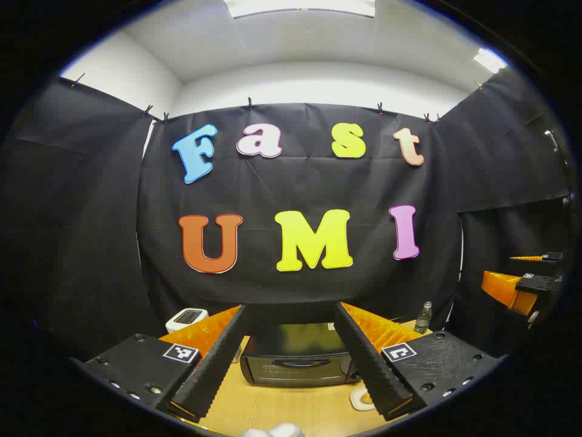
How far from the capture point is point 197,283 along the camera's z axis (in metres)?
0.743

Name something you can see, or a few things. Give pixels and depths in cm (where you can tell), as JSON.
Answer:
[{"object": "black electric oven", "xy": [296, 360], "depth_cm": 33.2}, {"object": "wooden table", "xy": [284, 412]}]

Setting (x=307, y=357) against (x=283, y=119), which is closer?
(x=307, y=357)

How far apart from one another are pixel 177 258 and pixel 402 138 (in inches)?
52.36

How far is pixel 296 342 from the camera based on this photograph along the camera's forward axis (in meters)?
0.420

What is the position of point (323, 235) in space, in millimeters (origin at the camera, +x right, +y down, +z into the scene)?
(137, 82, 803)

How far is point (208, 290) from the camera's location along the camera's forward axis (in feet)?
2.430

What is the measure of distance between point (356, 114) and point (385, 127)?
0.187 m

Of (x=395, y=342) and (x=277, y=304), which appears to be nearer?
(x=395, y=342)

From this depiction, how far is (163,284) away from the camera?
2.394ft

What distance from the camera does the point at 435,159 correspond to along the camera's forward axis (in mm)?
833

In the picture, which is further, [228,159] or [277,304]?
[228,159]

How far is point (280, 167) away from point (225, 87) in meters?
0.891

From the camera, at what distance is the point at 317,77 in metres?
0.977

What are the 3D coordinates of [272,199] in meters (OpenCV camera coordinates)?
(-0.080, -0.094, 0.828)

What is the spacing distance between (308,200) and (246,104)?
0.799 m

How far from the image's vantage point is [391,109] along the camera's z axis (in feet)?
3.030

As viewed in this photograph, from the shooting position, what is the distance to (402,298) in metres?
0.757
